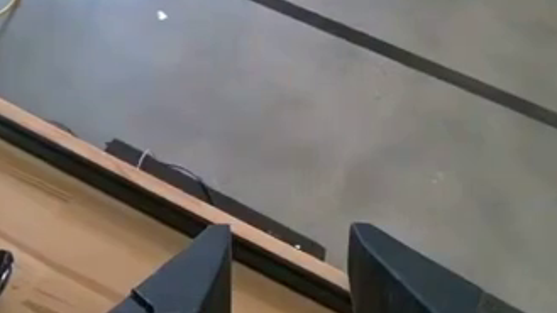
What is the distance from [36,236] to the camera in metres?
0.554

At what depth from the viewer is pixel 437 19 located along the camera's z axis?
2.147 metres

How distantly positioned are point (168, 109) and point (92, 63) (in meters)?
0.319

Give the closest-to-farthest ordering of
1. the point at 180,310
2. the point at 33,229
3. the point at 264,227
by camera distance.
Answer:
the point at 180,310, the point at 33,229, the point at 264,227

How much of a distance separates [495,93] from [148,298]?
6.752ft

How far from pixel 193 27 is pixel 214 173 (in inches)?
24.21

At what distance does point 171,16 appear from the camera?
1.962 meters

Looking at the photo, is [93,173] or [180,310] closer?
[180,310]

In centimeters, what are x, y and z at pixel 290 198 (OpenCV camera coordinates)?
(3.1, 12.3, 160.7)

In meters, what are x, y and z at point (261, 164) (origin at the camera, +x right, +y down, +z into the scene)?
(-0.054, 0.026, 1.657)

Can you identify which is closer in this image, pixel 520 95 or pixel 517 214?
pixel 517 214

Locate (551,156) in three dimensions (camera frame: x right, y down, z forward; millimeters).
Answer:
(882, 0, 1838)

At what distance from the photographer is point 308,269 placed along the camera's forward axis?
0.567m

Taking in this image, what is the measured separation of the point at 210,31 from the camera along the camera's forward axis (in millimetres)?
1949

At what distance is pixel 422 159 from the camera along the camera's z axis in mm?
1759

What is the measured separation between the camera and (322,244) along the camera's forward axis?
1.539 metres

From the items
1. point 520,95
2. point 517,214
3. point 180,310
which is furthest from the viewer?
point 520,95

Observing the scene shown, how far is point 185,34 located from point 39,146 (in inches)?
54.45

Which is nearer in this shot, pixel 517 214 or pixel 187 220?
pixel 187 220

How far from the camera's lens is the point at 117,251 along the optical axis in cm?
55.8

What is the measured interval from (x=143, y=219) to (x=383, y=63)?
1535mm

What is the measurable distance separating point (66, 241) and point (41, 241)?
0.084ft

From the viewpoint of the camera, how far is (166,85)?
178.0 centimetres
